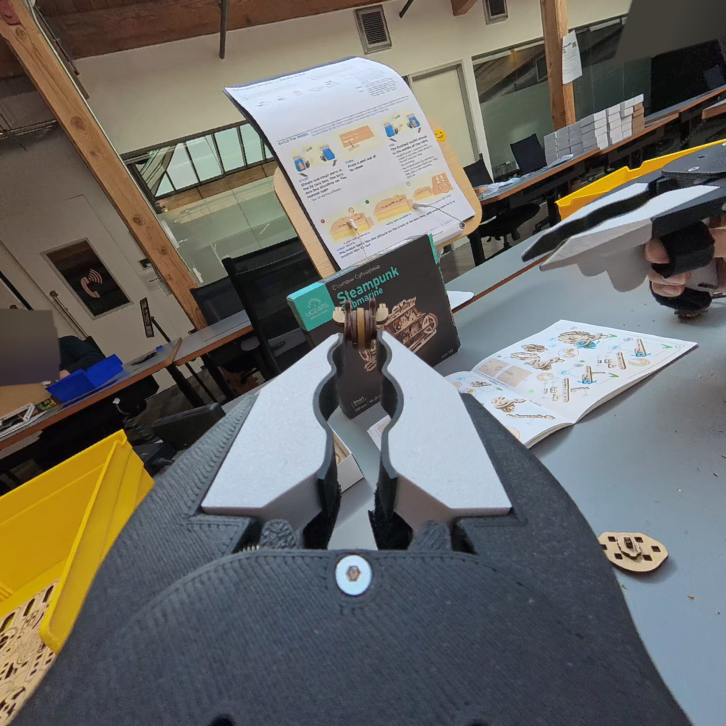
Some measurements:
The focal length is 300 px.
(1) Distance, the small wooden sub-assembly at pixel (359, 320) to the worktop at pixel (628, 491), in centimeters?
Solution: Approximately 21.4 centimeters.
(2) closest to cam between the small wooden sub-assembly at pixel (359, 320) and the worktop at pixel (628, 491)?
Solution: The small wooden sub-assembly.
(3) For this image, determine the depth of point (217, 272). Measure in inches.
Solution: Approximately 159.6 inches.
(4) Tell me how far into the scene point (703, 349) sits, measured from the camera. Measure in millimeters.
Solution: Approximately 280 millimeters.
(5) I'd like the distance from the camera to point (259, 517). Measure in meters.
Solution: Approximately 0.063 meters.
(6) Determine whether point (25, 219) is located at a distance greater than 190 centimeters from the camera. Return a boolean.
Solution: True
